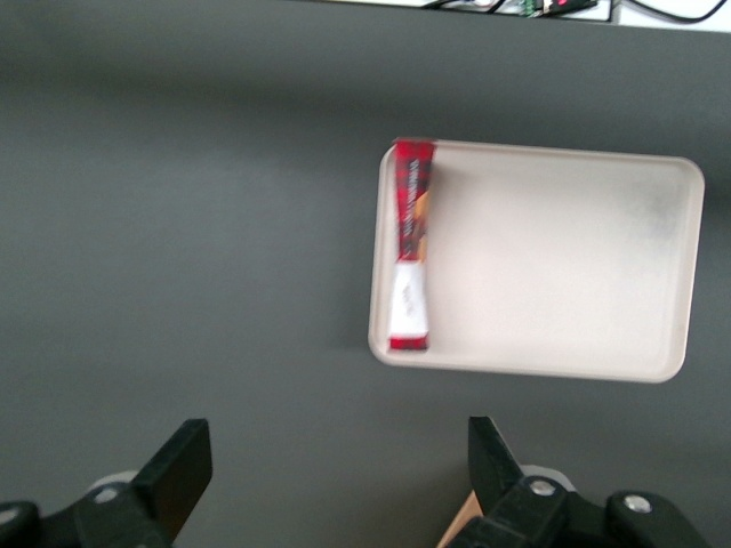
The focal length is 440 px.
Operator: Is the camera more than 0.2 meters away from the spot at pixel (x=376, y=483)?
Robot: yes
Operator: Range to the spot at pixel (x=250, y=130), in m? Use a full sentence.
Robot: Looking through the camera, the spot at pixel (x=250, y=130) is about 0.532 meters away.
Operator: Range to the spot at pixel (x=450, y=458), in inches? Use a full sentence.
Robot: Seen from the camera, the spot at pixel (x=450, y=458) lies at a depth of 21.7 inches.
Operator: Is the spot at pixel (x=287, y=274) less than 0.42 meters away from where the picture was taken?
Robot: no
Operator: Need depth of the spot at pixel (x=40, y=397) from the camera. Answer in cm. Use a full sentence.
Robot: The z-distance from the camera to the spot at pixel (x=40, y=397) is 56.3 centimeters.
